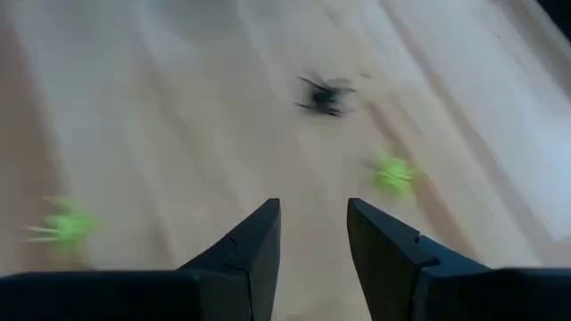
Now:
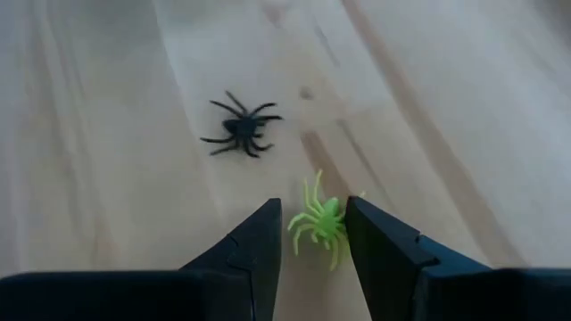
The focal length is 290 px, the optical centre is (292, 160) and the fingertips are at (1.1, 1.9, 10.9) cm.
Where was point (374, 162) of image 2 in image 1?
[418, 126]
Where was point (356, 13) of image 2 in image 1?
[393, 17]
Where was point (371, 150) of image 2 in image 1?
[415, 117]
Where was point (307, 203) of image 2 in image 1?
[378, 161]
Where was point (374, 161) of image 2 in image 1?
[418, 125]
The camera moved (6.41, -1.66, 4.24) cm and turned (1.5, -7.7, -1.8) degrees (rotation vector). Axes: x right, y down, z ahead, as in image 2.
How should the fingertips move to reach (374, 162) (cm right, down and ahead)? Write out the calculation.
Match in image 1: (418, 126)
Lens distortion: small
With the camera's turn undone = (418, 126) rotated by (-1.5, 7.7, 1.8) degrees = (468, 136)
Parallax in x = 468 - 374 = 94 px
Pixels from centre = 468 - 292 = 176 px
Depth = (focal length × move right - pixels from centre × move ahead) / parallax = (290 × 6.41 - 176 × 4.24) / 94 = (1858.9 - 746.24) / 94 = 1112.66 / 94 = 11.8 cm
Right of the camera = (x - centre x) × depth / focal length = (374 - 292) × 11.8 / 290 = 3.3 cm
Down from the camera = (y - centre y) × depth / focal length = (162 - 160) × 11.8 / 290 = 0.1 cm
From the fingertips = (right, down, depth) - fingertips = (3.3, 0.1, 11.8) - (1.1, 1.9, 10.9) = (2.2, -1.8, 0.9) cm
Between the fingers? maybe
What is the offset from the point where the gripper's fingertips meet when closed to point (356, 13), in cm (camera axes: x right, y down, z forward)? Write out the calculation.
Match in image 1: (393, 17)
Lens distortion: small
With the camera's turn undone = (393, 17) rotated by (-1.5, 7.7, 1.8) degrees = (442, 22)
Parallax in x = 442 - 356 = 86 px
Pixels from centre = 442 - 292 = 150 px
Depth = (focal length × move right - pixels from centre × move ahead) / parallax = (290 × 6.41 - 150 × 4.24) / 86 = (1858.9 - 636) / 86 = 1222.9 / 86 = 14.2 cm
Right of the camera = (x - centre x) × depth / focal length = (356 - 292) × 14.2 / 290 = 3.1 cm
Down from the camera = (y - centre y) × depth / focal length = (13 - 160) × 14.2 / 290 = -7.2 cm
From the fingertips = (right, down, depth) - fingertips = (3.1, -7.2, 14.2) - (1.1, 1.9, 10.9) = (2.0, -9.1, 3.3) cm
Between the fingers? no
